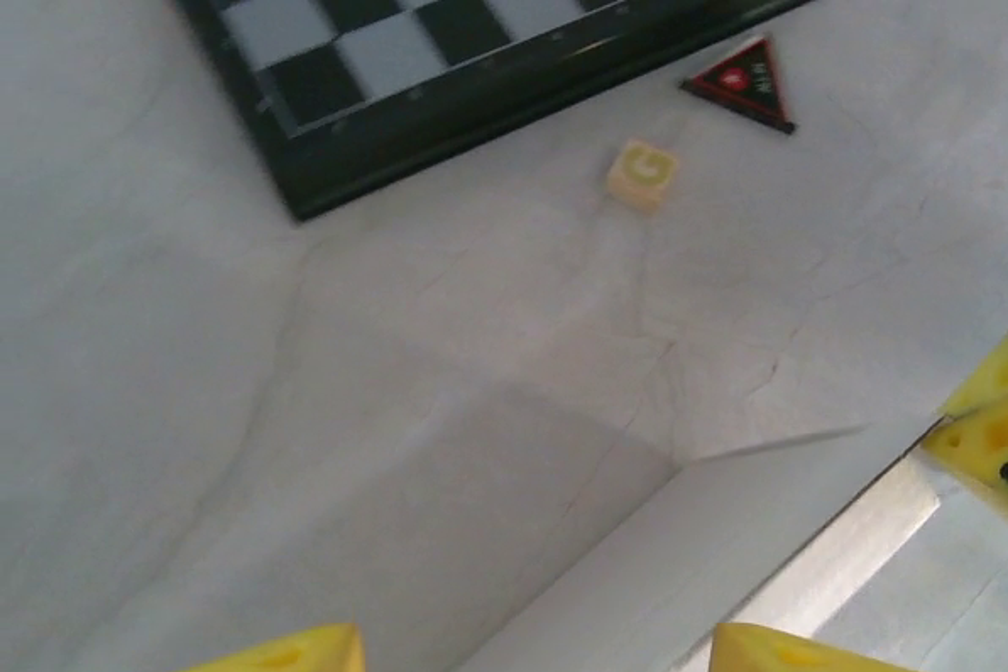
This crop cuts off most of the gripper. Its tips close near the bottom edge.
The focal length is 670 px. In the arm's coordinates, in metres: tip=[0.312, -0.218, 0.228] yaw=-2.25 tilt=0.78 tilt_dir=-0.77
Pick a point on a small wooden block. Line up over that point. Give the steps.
Small wooden block: at (645, 170)
Spot straight below the gripper: (493, 641)
Offset right in the image ≈ 0.076 m
Offset up in the image ≈ 0.232 m
Image right, in the arm's axes = (cos(yaw), sin(yaw)) = (cos(-2.25), sin(-2.25)) = (-0.628, -0.778)
Image up, in the arm's axes = (-sin(yaw), cos(yaw)) = (0.778, -0.628)
Move = offset right · image right + offset up · image up = 0.076 · (-0.628, -0.778) + 0.232 · (0.778, -0.628) = (0.133, -0.205) m
Target = tip + move = (0.312, -0.218) + (0.133, -0.205) = (0.445, -0.423) m
Length of the move = √(0.133² + (-0.205)²) = 0.244 m
Lined up before moving (within 0.02 m)? 0.244 ≥ 0.02, so no
